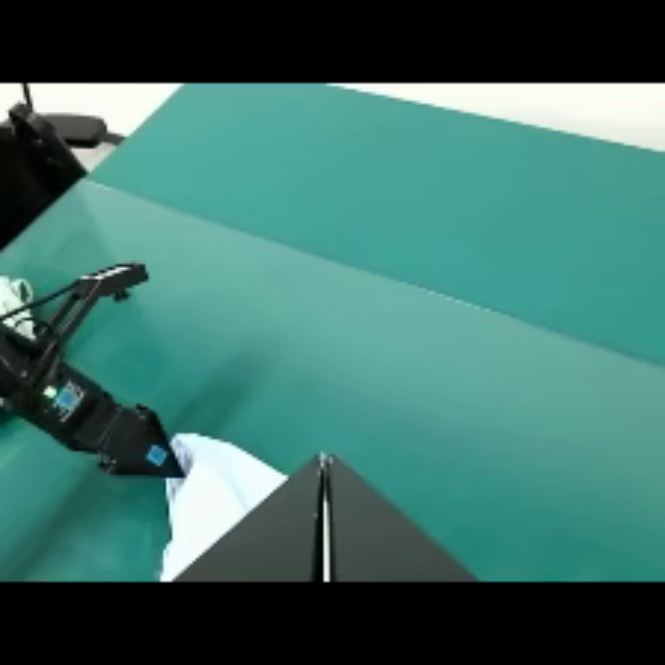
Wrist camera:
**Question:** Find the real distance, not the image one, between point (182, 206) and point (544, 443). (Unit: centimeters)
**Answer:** roughly 54.9 cm

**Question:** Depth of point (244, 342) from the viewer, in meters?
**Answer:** roughly 0.739 m

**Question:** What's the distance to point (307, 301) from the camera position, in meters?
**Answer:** roughly 0.759 m

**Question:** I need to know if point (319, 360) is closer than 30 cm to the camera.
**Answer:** no

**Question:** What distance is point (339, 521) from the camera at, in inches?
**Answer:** roughly 5.4 in

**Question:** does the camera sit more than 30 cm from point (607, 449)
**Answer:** yes

